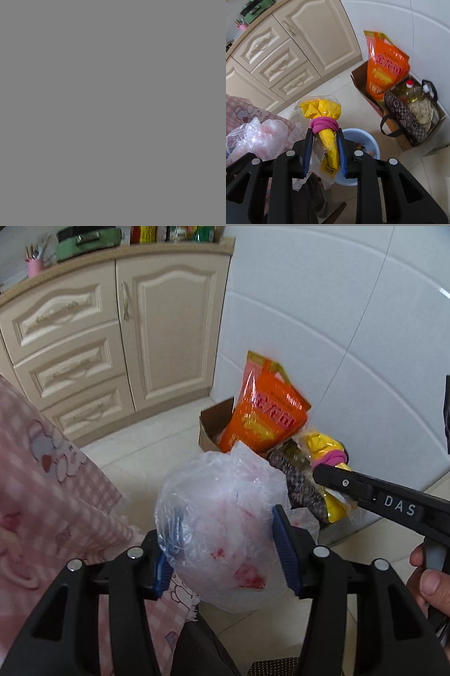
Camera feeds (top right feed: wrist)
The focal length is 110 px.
- Which is farther away in this picture, the orange bag at column 385, row 66 or the cardboard box at column 359, row 81?
- The cardboard box
- Which is farther away in this picture, the yellow wrapper at column 326, row 135 or the spot at column 277, row 95?
- The spot at column 277, row 95
- Which is farther away in this picture, the spot at column 273, row 50 or the spot at column 378, row 47?
- The spot at column 273, row 50
- Which is farther away in this picture, the spot at column 327, row 178 or the spot at column 350, row 47?
- The spot at column 350, row 47
- What distance separates the spot at column 361, row 70 from the camera (centimeters)? A rough figure will do.
- About 73 centimetres
- Depth reading at the spot at column 254, row 58 (centimeters)? A rough figure will do.
- About 56 centimetres
- Next, the distance between the orange bag at column 385, row 66 and the cardboard box at column 359, row 81. Answer in centimeters. A rough figure will do.
- About 27 centimetres
